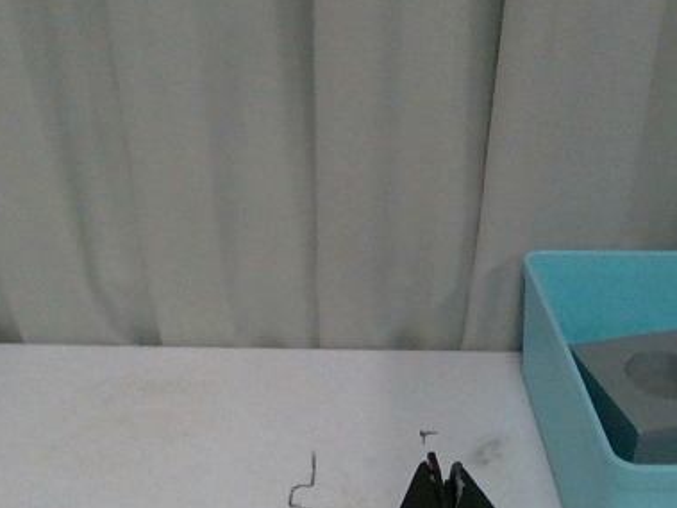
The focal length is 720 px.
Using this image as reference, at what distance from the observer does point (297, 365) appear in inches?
22.92

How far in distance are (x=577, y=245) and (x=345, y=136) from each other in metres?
0.192

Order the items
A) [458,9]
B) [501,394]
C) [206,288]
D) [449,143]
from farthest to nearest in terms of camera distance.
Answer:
1. [206,288]
2. [501,394]
3. [449,143]
4. [458,9]

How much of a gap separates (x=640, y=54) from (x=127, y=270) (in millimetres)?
407

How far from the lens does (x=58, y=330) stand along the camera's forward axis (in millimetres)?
610

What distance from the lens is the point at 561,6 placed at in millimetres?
441

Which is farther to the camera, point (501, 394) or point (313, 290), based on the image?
point (313, 290)

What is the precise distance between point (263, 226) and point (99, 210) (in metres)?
0.127

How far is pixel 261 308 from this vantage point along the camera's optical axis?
0.585 metres

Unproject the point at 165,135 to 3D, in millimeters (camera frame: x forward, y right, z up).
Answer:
(504, -119, 81)

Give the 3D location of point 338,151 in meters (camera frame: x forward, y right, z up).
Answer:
(0.505, 0.000, 0.070)

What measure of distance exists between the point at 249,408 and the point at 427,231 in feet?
0.621

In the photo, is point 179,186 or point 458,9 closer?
point 458,9

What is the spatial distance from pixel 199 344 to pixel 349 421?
16.1 centimetres

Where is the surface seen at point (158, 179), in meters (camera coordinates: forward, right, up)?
(0.521, -0.129, 0.052)

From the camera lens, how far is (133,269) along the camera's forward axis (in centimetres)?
58.0

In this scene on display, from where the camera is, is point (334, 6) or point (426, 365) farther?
point (426, 365)

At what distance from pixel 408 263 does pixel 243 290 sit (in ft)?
0.439

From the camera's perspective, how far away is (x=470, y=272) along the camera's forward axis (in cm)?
55.4

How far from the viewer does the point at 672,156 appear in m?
0.507

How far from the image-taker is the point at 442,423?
1.678 feet

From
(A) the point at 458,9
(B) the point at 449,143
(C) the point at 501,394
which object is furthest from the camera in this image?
(C) the point at 501,394

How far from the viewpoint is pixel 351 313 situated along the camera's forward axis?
1.903ft
